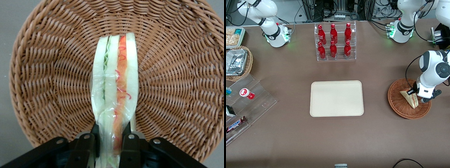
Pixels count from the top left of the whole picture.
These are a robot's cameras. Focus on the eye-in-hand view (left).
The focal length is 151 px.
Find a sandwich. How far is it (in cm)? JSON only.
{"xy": [115, 94], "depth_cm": 15.0}
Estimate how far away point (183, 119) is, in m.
0.24
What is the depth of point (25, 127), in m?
0.21
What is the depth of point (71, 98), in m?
0.24
